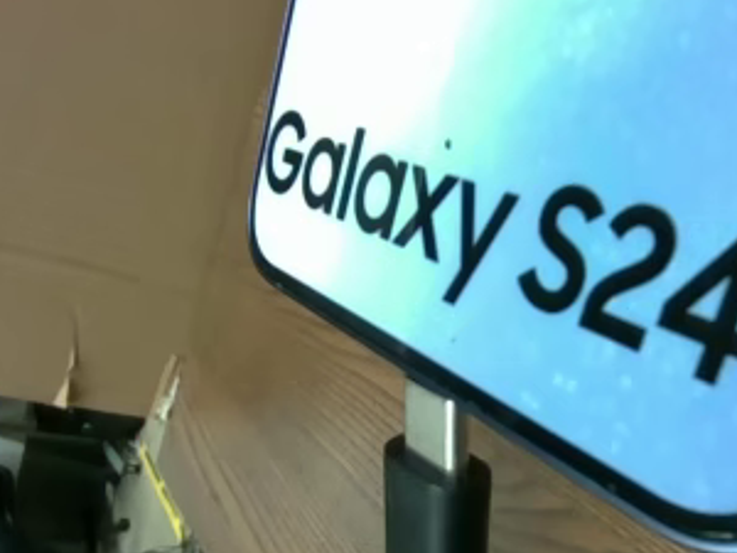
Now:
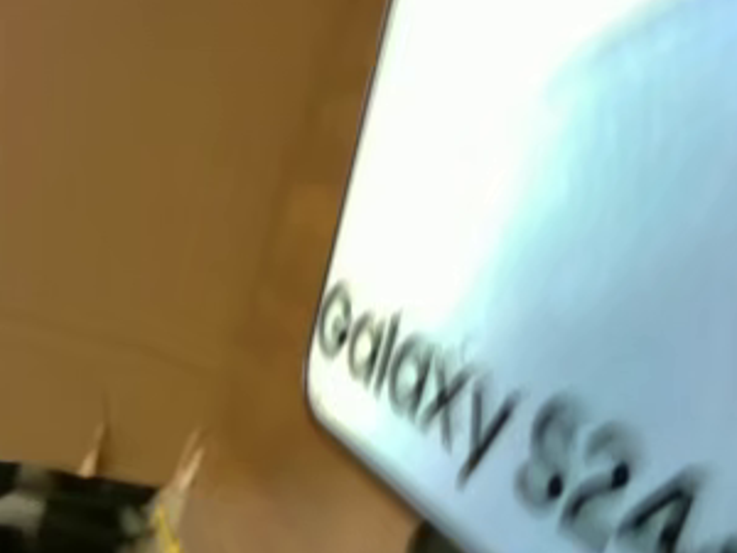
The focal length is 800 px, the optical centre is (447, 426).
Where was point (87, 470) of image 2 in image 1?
[61, 400]
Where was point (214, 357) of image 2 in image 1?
[188, 280]
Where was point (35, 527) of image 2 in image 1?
[16, 465]
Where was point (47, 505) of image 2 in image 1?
[28, 443]
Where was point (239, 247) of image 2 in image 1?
[208, 161]
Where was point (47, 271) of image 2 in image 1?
[5, 191]
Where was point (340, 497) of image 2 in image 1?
[324, 418]
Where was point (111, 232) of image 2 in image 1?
[71, 147]
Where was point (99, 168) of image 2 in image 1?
[53, 77]
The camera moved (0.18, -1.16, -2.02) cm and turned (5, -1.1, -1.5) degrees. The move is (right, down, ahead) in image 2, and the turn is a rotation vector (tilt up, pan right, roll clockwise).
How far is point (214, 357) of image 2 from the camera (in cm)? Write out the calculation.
Same point in image 1: (188, 280)
Lens distortion: small
Corrected for the turn = (188, 280) rotated by (-5, 1.1, 1.5) degrees = (211, 345)
Disparity in y = 345 - 357 = -12 px
Pixels from centre = 345 - 426 = -81 px
Depth = (focal length * move down - pixels from centre * move ahead) / disparity = (800 * (-1.16) - (-81) * (-2.02)) / (-12) = (-928 - 163.62) / (-12) = -1091.62 / (-12) = 91.0 cm
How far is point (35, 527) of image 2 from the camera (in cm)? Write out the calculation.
Same point in image 1: (16, 465)
Lens distortion: small
Corrected for the turn = (16, 465) rotated by (-5, 1.1, 1.5) degrees = (31, 524)
Disparity in x = 31 - 35 = -4 px, too small to triangulate
Depth by eye ~ 341.6 cm
